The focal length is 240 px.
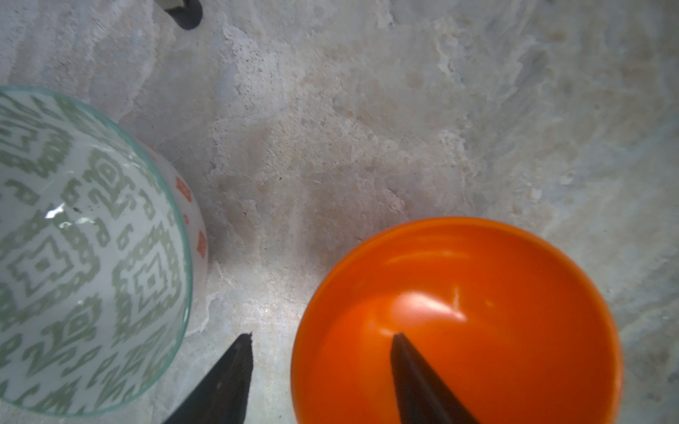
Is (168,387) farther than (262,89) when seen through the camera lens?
Yes

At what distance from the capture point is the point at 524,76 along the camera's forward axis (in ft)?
0.39

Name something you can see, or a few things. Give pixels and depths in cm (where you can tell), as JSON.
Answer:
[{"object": "green-white bowl", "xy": [84, 256], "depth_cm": 13.4}, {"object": "plain orange bowl", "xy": [477, 312]}]

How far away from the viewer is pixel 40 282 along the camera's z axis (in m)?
0.12

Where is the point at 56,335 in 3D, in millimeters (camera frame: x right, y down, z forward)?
(-130, 57, 116)

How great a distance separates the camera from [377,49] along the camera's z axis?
0.12 m

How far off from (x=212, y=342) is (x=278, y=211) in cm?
9.1

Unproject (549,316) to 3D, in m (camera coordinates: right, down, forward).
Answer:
(0.088, 0.038, 0.092)

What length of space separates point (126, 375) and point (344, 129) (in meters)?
0.15

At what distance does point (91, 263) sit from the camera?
0.14 metres

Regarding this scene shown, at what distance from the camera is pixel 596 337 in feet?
0.27

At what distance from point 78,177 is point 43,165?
0.01 meters

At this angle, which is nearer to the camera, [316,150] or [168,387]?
[316,150]

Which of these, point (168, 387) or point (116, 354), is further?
point (168, 387)

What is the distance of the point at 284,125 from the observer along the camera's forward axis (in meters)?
0.13

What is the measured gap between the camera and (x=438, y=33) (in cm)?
12.0

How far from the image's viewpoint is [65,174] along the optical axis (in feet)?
0.40

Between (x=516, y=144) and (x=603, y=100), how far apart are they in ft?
0.14
